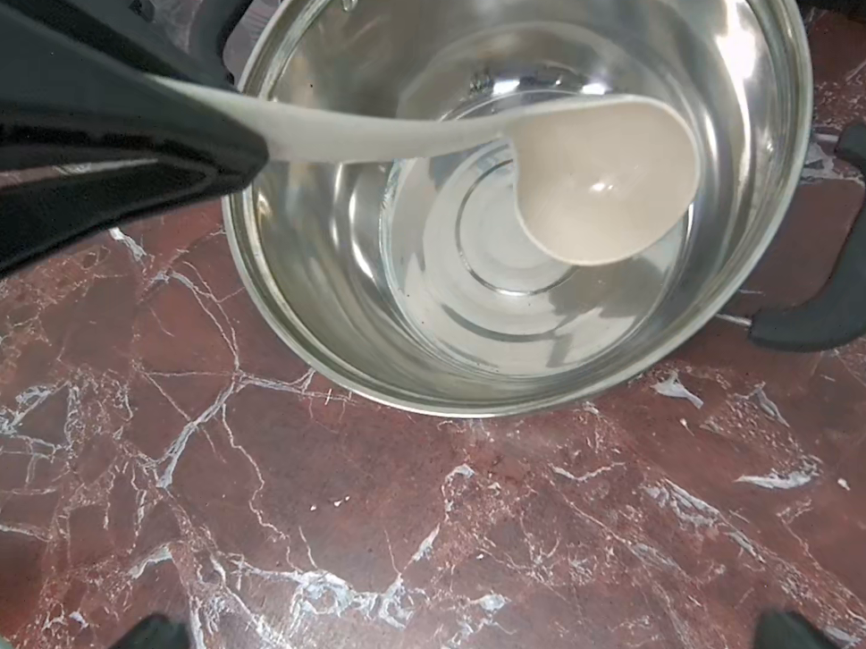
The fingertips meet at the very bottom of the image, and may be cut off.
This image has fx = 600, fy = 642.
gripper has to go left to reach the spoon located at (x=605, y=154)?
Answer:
No.
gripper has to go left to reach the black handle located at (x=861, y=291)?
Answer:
No.
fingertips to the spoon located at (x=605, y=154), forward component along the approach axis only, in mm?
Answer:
217 mm.
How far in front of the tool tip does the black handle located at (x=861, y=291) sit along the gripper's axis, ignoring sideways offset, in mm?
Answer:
117 mm.
